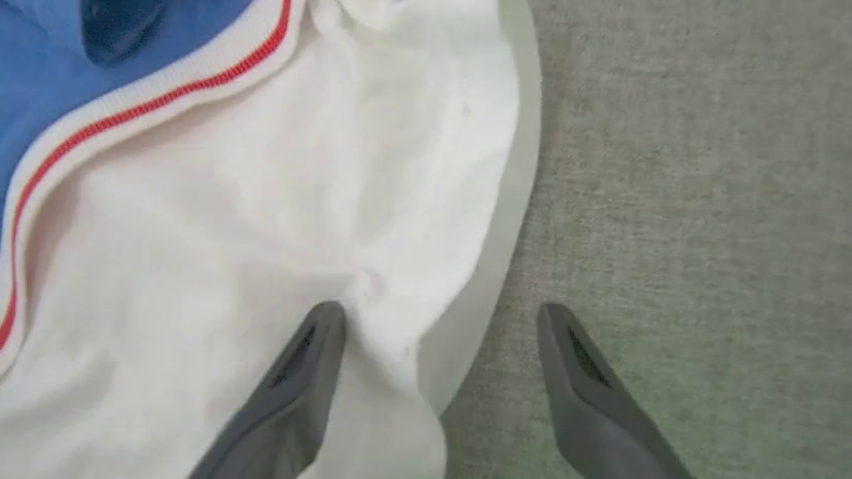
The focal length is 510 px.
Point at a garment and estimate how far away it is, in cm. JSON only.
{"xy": [296, 173], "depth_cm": 11.7}
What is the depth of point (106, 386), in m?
0.119
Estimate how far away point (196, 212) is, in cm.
11.6
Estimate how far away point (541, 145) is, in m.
0.117
